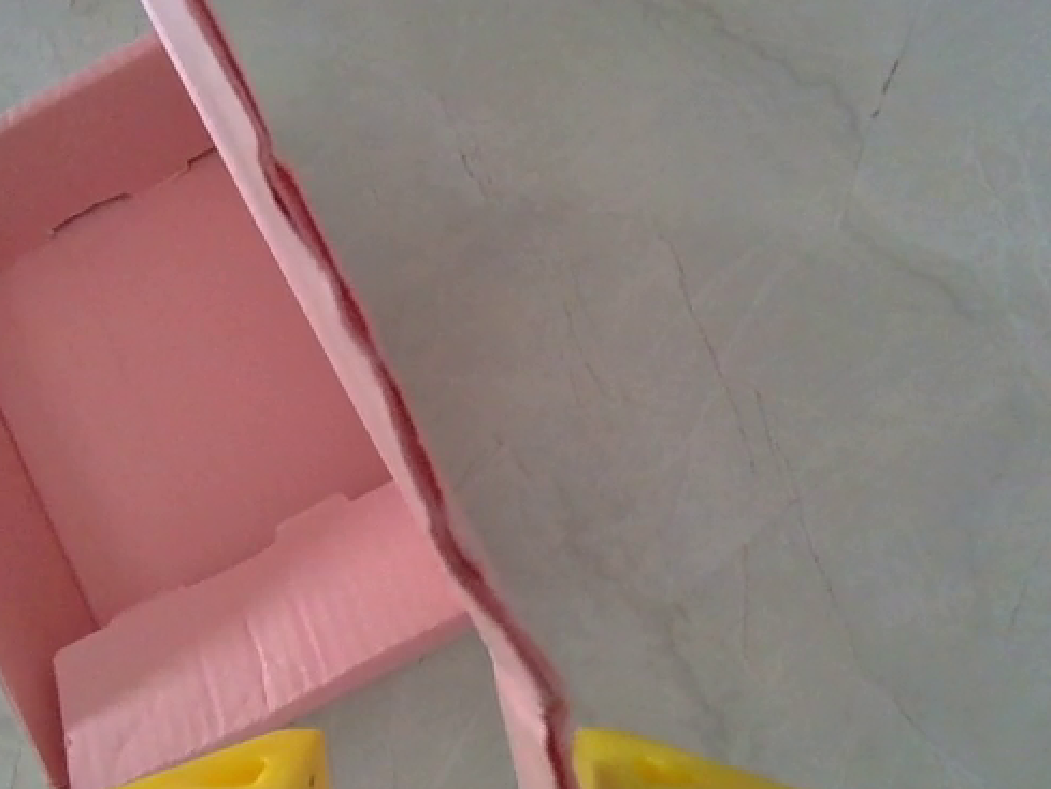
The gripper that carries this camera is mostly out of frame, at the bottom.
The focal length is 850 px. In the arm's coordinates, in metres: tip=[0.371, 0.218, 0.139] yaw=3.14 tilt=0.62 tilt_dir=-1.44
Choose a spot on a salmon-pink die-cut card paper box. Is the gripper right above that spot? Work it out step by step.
Salmon-pink die-cut card paper box: at (198, 529)
Where the gripper would land: (495, 669)
Error right in the image ≈ -0.080 m
Error up in the image ≈ 0.038 m
Image right, in the arm's axes = (cos(yaw), sin(yaw)) = (cos(3.14), sin(3.14)) = (-1.000, 0.002)
Image up, in the arm's axes = (-sin(yaw), cos(yaw)) = (-0.002, -1.000)
Move = error right × image right + error up × image up = -0.080 × (-1.000, 0.002) + 0.038 × (-0.002, -1.000) = (0.080, -0.038) m
Goal = tip + move = (0.371, 0.218) + (0.080, -0.038) = (0.451, 0.180) m
Distance to move = √(0.080² + (-0.038)²) = 0.089 m
Lined up (within 0.02 m)? 0.089 ≥ 0.02, so no
